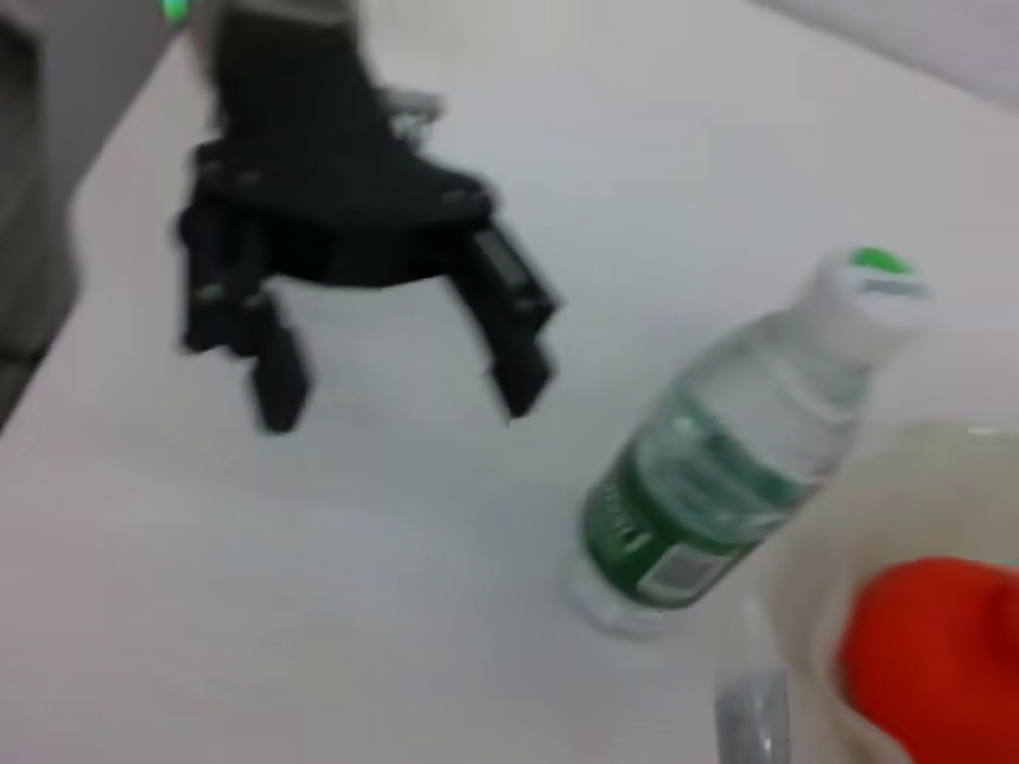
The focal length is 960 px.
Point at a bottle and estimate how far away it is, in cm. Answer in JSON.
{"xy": [749, 433], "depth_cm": 29.1}
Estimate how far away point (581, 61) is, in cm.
60.9
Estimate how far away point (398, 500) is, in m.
0.384
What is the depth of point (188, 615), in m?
0.332
